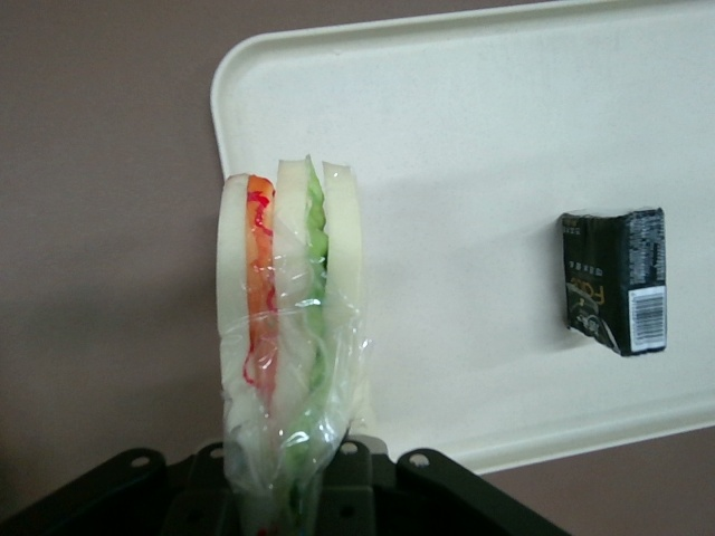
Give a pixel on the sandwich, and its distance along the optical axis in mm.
<293, 324>, 115 mm

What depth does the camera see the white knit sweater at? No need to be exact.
I don't see any white knit sweater in this image.

